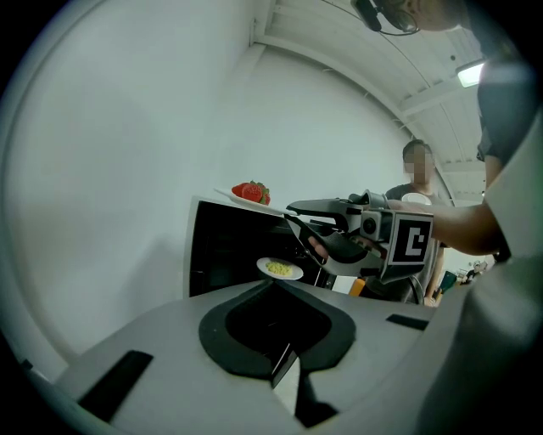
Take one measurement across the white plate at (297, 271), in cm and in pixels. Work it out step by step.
Real size ≈ 15.1 cm
Edge pixels: (256, 263), (302, 275)
Size in pixels = √((302 − 256)² + (275 − 263)²) = 48 px
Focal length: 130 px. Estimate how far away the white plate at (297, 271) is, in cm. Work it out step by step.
Distance from the camera = focal length × real size / size in pixels = 130 × 15.1 / 48 = 40.9 cm
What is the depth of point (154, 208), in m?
0.551
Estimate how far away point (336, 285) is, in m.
1.225
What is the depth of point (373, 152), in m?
1.120
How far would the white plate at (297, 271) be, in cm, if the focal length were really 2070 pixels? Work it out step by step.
Distance from the camera = focal length × real size / size in pixels = 2070 × 15.1 / 48 = 651.2 cm
